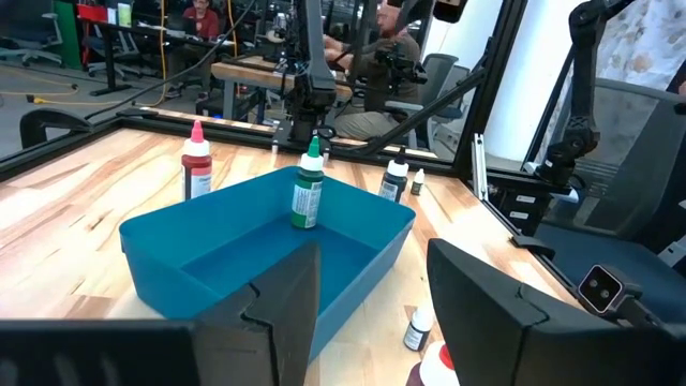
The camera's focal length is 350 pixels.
Say right or left: where is the bottle at 311,175 relative to the gripper jaws in the photo?

Left.

is the gripper left of the white cap at 422,316? True or false?

True.

quick one: in the image, would the white cap at 422,316 go down or up to get to the bottle at 311,175?

Up.

The bottle at 311,175 doesn't move, so does the white cap at 422,316 have to travel farther from the camera or closer to the camera to get to it?

Farther.

